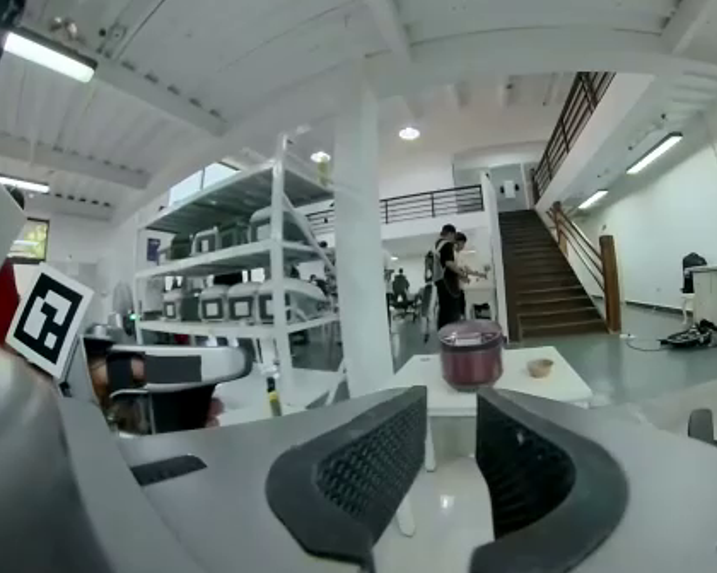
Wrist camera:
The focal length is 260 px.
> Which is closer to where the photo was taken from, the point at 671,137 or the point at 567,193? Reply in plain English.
The point at 671,137, I think.
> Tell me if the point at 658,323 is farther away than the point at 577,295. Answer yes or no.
no
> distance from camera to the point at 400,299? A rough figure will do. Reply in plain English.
It's about 6.7 m away.
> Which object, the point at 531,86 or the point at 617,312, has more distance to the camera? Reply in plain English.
My answer is the point at 531,86.
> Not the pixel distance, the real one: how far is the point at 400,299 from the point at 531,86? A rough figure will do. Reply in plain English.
Close to 7.1 m.
